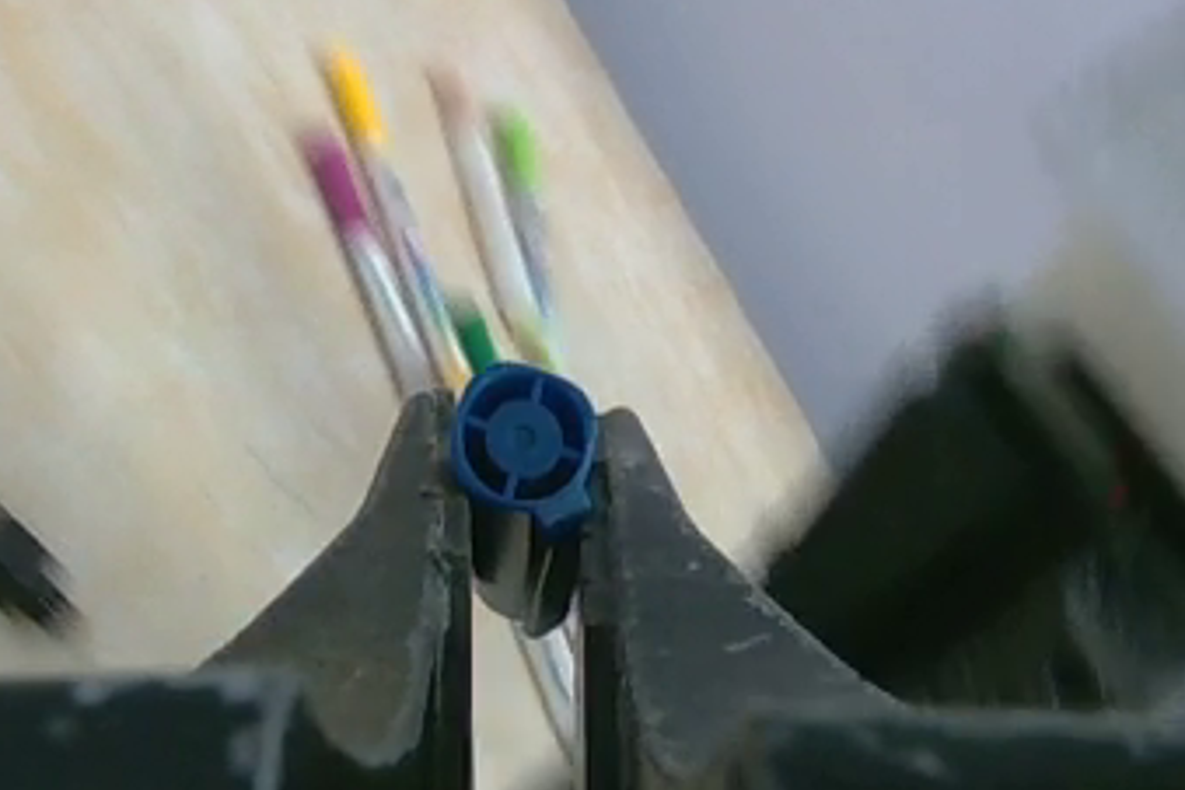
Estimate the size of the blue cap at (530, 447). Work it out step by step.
Actual span: about 1.3 cm
Edge pixels: (451, 439), (593, 455)
Span in pixels = sqrt((593 - 451)^2 + (455 - 439)^2) = 143 px
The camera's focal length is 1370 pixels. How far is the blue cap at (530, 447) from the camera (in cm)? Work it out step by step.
Depth = focal length * actual span / span in pixels = 1370 * 1.3 / 143 = 12.5 cm
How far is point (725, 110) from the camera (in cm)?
76.1
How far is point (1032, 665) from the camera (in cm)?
17.8
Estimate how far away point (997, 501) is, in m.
0.184
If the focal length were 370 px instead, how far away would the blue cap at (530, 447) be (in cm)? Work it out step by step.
Depth = focal length * actual span / span in pixels = 370 * 1.3 / 143 = 3.4 cm
